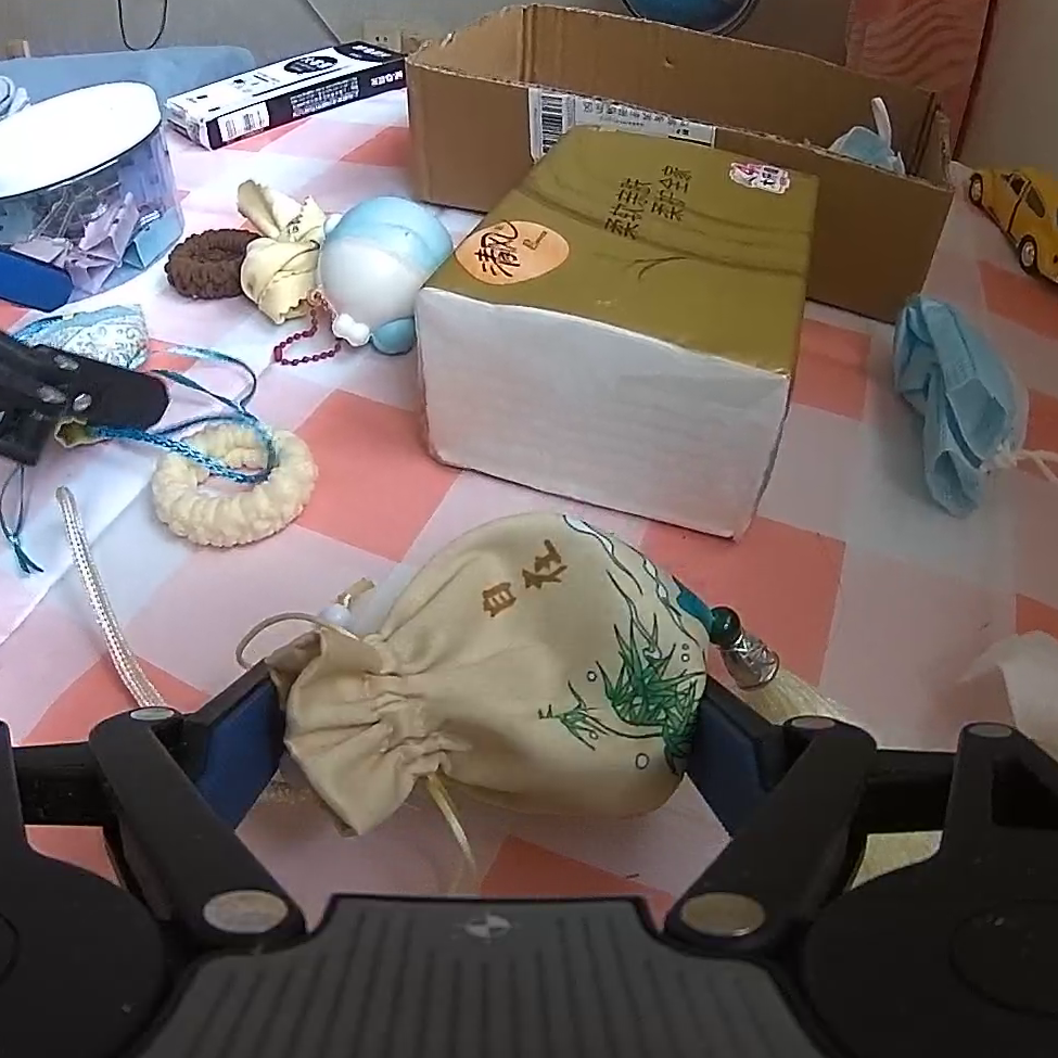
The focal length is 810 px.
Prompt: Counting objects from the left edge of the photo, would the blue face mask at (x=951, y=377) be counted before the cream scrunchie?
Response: no

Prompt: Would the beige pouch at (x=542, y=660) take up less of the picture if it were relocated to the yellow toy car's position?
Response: yes

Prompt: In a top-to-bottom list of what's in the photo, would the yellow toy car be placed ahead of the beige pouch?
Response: yes

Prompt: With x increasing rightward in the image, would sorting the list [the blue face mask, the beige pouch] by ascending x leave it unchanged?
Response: no

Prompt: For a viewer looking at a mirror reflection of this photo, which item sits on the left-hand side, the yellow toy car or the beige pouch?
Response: the yellow toy car

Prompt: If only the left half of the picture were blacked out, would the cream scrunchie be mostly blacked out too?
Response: yes

